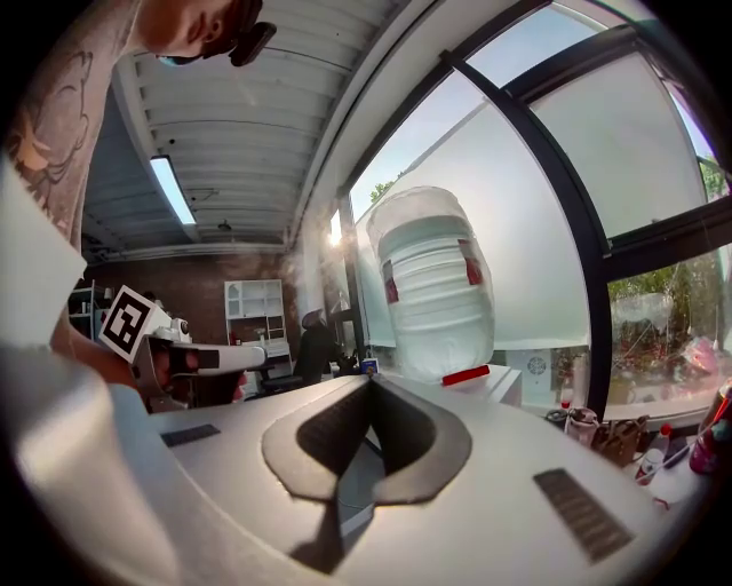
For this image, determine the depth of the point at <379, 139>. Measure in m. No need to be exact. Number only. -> 1.27
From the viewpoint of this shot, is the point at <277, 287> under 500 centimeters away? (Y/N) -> Y.
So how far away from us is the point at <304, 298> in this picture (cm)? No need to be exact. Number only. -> 256
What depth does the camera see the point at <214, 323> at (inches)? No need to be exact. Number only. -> 96
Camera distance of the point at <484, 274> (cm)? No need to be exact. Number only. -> 34
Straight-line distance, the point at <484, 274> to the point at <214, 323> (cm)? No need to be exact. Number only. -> 374
